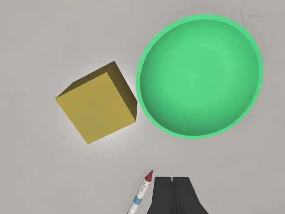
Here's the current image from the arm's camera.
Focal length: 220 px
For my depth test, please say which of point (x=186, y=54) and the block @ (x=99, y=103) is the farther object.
Point (x=186, y=54) is further away.
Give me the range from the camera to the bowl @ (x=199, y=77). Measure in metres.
The depth is 0.170 metres.
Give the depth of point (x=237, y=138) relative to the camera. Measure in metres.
0.196 metres, roughly.
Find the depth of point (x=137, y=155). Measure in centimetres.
It's roughly 20.3 centimetres from the lens.
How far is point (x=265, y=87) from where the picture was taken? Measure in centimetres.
Its depth is about 17.8 centimetres.
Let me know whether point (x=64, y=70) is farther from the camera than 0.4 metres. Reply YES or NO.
NO
